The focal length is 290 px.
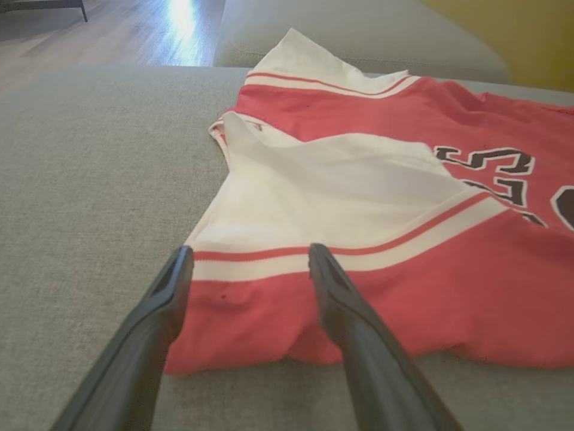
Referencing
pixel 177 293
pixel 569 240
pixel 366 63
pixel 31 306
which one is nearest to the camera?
pixel 177 293

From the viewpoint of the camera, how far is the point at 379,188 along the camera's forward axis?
166mm

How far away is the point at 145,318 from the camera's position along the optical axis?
69 millimetres

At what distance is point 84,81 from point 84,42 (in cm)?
155.7

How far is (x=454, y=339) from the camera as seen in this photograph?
120 mm

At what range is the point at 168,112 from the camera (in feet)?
0.780

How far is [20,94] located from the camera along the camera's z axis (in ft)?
0.872

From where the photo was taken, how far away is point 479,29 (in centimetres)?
72.1

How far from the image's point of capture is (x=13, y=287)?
0.120 metres

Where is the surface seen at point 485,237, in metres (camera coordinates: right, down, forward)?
(0.093, 0.011, 0.148)

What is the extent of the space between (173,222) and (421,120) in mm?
200

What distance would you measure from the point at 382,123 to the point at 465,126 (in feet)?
0.233

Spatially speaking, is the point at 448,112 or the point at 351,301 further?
the point at 448,112

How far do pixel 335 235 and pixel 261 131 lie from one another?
0.088 m

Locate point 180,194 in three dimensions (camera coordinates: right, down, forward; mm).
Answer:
(-63, -12, 170)

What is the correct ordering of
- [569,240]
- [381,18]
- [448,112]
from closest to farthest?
[569,240] → [448,112] → [381,18]

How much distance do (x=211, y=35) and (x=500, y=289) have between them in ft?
6.220

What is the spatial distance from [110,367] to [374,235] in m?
0.128

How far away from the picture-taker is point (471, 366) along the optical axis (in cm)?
12.7

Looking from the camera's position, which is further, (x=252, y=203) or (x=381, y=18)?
(x=381, y=18)

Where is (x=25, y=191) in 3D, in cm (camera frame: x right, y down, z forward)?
(-16.3, -1.6, 16.2)

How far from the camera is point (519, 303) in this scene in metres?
0.133

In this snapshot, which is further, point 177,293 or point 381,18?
point 381,18
